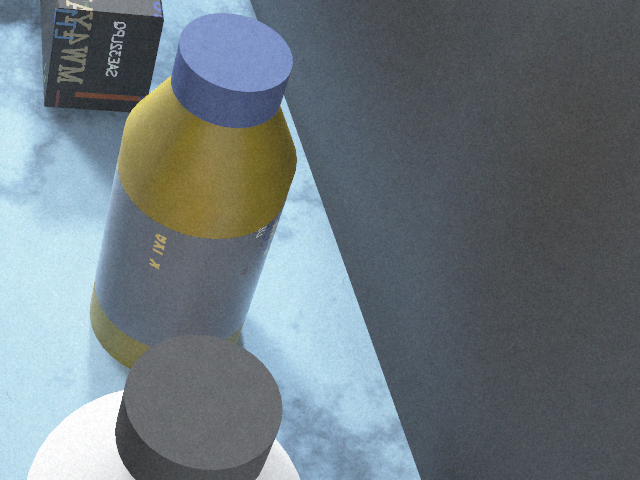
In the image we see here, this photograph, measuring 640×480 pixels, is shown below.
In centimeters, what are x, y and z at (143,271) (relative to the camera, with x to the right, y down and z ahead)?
(-5.0, 0.9, 37.0)

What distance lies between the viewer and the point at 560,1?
315mm

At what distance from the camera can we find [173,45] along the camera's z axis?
0.506m

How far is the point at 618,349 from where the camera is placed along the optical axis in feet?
0.982

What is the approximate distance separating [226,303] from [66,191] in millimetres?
92

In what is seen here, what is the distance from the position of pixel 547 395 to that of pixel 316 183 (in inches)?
6.61

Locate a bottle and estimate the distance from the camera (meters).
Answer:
[196, 191], 0.344 meters

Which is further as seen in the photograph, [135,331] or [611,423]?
[135,331]

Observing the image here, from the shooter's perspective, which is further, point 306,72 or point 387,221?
point 306,72

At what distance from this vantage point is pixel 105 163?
0.457m

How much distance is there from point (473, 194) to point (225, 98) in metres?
0.078

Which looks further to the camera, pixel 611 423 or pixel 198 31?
pixel 198 31

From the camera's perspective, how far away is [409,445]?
41.0cm

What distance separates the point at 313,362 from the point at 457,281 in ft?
0.230

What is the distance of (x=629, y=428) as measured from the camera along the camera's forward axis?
0.974 ft

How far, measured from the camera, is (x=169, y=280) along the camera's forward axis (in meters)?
0.369

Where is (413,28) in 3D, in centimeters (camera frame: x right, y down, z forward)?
(2.8, -6.4, 39.2)

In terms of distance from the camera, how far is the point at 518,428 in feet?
1.131
